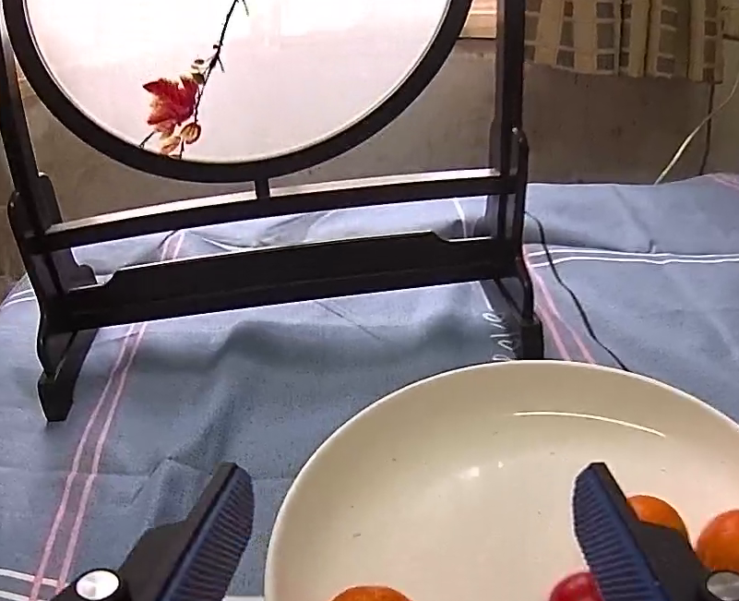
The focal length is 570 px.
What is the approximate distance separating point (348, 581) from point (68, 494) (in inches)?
6.92

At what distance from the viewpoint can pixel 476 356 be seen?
1.257 ft

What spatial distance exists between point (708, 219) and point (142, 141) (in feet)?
1.843

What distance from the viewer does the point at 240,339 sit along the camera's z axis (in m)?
0.399

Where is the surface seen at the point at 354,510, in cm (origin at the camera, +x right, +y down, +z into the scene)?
(-0.8, 10.0, 26.0)

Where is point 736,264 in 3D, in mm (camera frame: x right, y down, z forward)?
(351, -39, 463)

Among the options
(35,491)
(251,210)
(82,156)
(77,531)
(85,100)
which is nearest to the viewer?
(77,531)

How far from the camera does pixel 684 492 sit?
9.92 inches

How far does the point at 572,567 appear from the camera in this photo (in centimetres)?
22.8

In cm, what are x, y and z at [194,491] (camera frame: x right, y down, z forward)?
(-9.6, 10.1, 28.4)

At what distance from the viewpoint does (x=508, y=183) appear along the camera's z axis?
376 millimetres

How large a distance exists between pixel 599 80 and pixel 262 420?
0.974 meters

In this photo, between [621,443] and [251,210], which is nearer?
[621,443]

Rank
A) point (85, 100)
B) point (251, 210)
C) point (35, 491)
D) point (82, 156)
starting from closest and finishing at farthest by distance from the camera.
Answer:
point (35, 491) → point (85, 100) → point (251, 210) → point (82, 156)

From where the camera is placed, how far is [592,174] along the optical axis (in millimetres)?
1088

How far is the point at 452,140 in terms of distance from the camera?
1.062m

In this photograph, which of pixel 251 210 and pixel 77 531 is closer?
pixel 77 531

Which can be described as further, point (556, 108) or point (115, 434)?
point (556, 108)

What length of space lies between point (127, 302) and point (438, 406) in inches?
9.46

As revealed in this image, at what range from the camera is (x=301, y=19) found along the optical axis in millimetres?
318

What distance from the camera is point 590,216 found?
1.824ft

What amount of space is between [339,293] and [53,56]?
25.6 cm

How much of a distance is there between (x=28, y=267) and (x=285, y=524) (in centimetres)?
26.1
